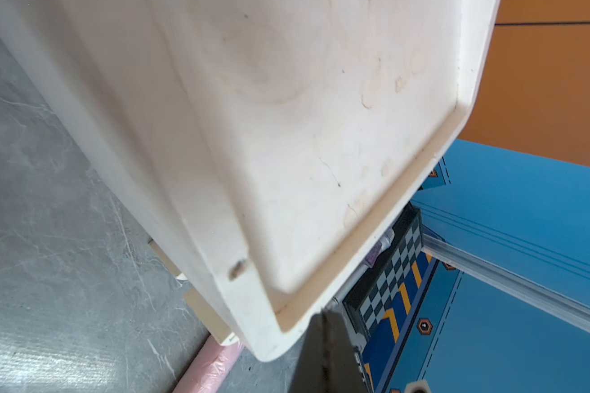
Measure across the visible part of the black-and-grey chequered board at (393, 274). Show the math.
Real size ≈ 29.9 cm
Endpoints: (364, 323), (420, 232)
Size in pixels = √((420 - 364)² + (323 - 232)²) = 107 px
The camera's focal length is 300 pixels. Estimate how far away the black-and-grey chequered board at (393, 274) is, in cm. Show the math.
Distance from the camera = focal length · real size / size in pixels = 300 · 29.9 / 107 = 83.8 cm
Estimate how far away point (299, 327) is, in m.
0.16
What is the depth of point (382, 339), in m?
0.92
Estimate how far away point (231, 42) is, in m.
0.10
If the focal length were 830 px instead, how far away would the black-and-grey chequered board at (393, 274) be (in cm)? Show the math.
Distance from the camera = focal length · real size / size in pixels = 830 · 29.9 / 107 = 231.9 cm
